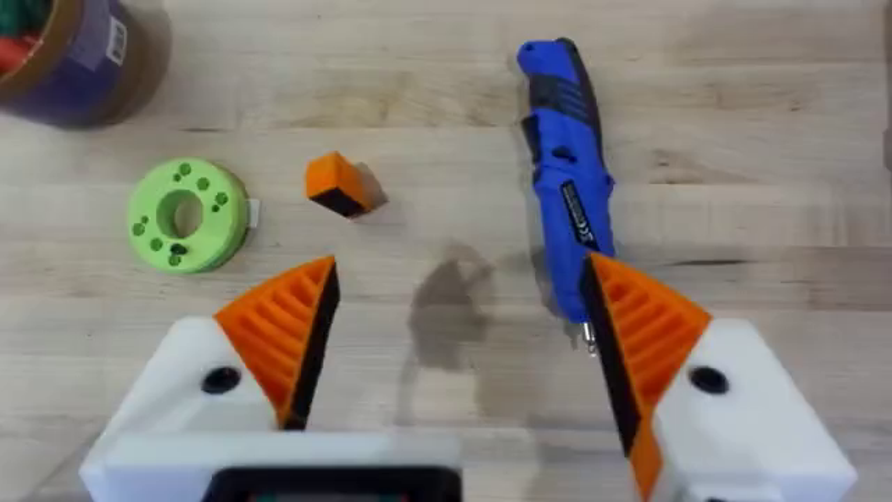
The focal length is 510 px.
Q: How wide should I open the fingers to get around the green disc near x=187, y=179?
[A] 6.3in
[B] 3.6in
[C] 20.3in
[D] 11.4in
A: B
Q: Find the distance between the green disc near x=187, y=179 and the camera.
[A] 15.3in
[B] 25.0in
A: A
